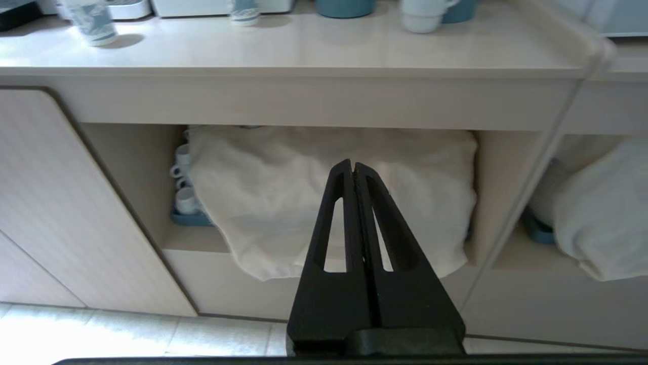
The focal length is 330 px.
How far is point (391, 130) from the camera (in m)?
0.822
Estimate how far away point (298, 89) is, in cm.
50.3
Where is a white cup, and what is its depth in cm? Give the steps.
Position in the image: (188, 206)
Opposite edges: (181, 189), (191, 214)
Size in pixels = sqrt((191 - 181)^2 + (214 - 189)^2) = 27 px
Actual size ≈ 7.4 cm
Distance = focal length * actual size / size in pixels = 330 * 7.4 / 27 = 90.4 cm
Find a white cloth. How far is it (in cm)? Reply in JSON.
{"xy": [601, 199], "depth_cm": 70.3}
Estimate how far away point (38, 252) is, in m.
0.908
